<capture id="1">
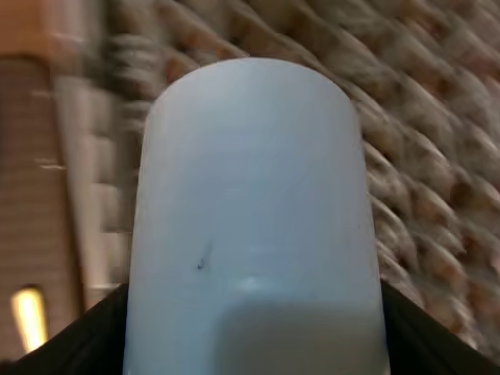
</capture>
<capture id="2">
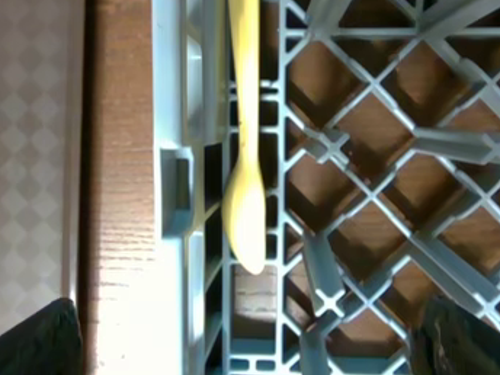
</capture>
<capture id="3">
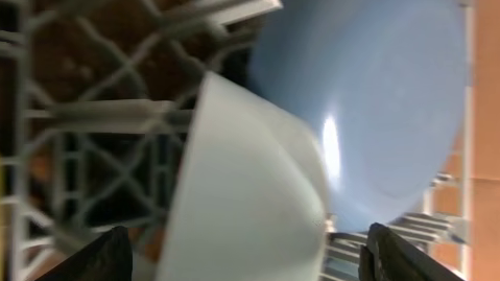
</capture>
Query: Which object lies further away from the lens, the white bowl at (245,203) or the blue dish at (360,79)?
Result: blue dish
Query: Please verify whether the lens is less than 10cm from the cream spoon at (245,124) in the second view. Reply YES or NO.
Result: NO
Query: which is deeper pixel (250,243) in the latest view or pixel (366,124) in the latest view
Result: pixel (366,124) in the latest view
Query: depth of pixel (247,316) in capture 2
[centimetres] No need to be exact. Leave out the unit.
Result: 26
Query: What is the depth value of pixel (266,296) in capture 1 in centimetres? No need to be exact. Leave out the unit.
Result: 7
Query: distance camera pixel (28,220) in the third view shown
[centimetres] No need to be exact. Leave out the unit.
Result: 14
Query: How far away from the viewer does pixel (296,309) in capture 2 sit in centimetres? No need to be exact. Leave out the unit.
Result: 26
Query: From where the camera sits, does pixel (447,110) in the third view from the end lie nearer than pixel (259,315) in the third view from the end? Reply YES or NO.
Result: NO
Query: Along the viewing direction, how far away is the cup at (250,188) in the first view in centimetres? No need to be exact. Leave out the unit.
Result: 8
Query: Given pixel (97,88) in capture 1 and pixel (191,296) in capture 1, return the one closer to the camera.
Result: pixel (191,296) in capture 1
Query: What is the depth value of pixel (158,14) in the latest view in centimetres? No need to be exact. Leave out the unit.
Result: 18
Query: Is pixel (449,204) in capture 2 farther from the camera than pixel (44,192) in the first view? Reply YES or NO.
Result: NO
